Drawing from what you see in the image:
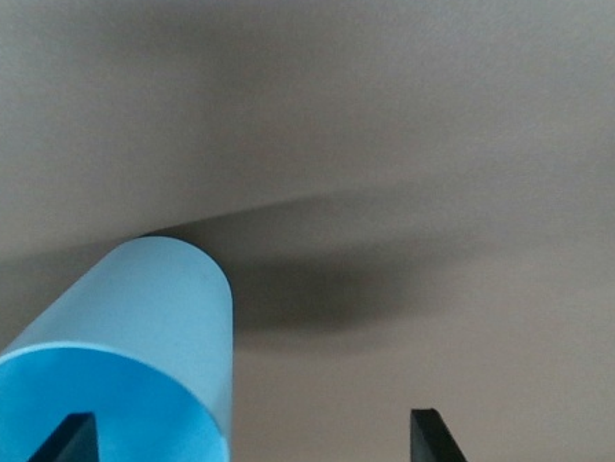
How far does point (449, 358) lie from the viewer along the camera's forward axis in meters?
0.24

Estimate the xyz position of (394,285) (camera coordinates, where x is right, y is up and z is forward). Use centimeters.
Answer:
(3.5, -2.2, 22.0)

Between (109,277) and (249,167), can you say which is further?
(249,167)

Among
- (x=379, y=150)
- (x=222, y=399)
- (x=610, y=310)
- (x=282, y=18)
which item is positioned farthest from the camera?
(x=610, y=310)

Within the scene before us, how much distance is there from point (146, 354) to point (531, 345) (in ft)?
0.55

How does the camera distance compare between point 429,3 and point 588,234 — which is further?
point 588,234

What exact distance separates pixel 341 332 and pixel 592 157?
119 millimetres

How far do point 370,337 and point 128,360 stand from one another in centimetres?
10.1

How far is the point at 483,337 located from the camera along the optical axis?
232mm

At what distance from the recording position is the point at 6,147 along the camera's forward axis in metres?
0.19

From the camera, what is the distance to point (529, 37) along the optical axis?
17.6 centimetres

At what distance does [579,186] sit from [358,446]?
15.6 cm

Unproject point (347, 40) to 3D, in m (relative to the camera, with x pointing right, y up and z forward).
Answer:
(0.013, 0.064, 0.177)

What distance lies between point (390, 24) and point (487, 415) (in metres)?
0.18

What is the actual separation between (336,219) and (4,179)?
12.9cm

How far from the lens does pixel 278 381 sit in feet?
0.80

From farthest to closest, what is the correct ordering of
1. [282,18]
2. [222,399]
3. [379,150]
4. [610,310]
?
1. [610,310]
2. [379,150]
3. [282,18]
4. [222,399]

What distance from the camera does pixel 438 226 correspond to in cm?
20.8

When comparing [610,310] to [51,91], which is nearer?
[51,91]

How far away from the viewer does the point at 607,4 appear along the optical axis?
0.17 m

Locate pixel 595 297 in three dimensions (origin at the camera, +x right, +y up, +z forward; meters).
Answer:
(0.118, -0.027, 0.222)

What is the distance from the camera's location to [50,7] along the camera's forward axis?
0.17 metres

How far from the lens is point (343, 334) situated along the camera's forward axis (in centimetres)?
23.2
